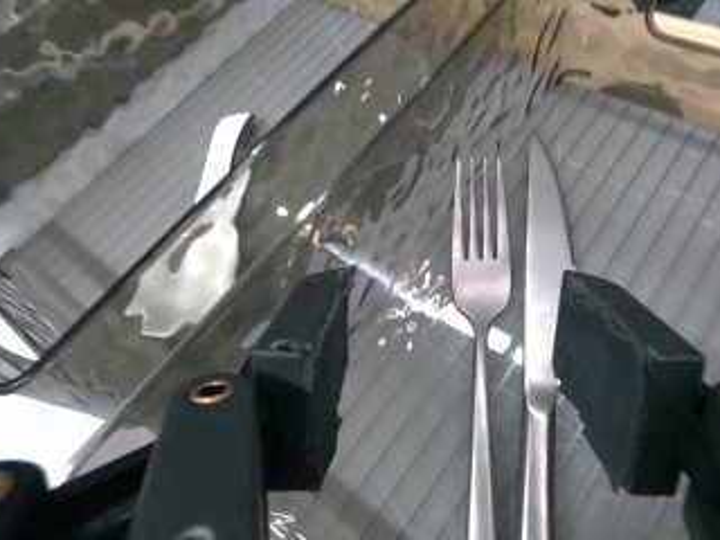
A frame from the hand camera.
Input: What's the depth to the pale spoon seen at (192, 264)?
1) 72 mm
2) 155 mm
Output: 2
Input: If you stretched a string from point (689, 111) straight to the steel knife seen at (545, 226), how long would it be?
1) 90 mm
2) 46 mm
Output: 1
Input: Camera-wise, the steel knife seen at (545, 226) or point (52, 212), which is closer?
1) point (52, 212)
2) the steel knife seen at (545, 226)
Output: 2
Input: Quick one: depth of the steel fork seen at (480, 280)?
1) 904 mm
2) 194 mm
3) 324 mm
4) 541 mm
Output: 2
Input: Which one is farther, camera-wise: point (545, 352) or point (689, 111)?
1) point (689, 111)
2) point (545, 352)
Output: 1
